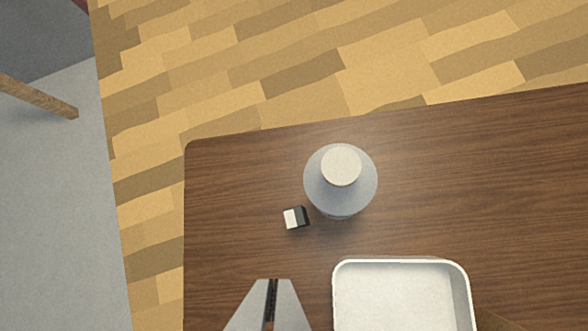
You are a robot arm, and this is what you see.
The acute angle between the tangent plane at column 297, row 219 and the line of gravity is 90°.
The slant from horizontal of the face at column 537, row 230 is 0°.
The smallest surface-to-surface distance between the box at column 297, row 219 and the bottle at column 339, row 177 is 0.5 in.
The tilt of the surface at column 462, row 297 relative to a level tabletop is 90°.
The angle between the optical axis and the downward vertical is 16°.
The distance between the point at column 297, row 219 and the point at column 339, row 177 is 4.9 in.
